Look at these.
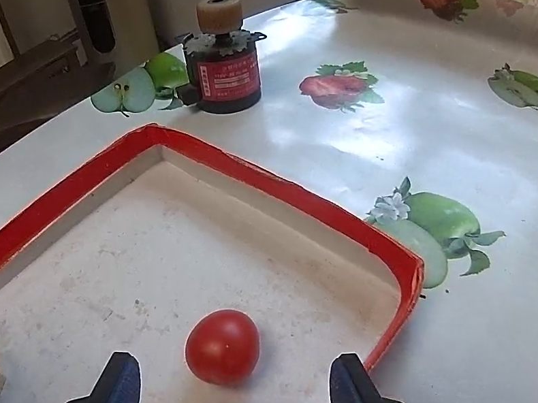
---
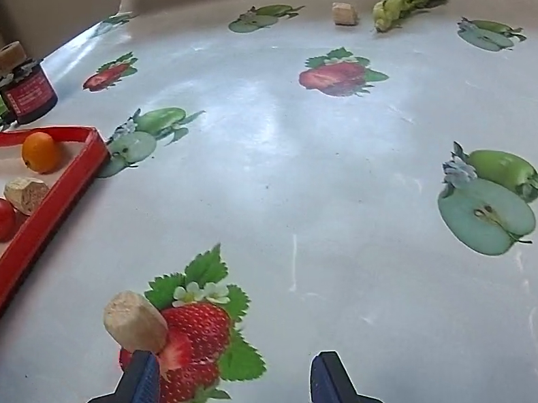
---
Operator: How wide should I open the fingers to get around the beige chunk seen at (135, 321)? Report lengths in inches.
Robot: roughly 1.0 inches
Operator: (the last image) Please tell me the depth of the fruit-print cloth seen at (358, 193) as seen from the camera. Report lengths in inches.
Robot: roughly 9.2 inches
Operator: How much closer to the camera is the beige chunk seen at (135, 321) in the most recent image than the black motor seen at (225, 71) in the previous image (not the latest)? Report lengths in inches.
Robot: 4.5 inches
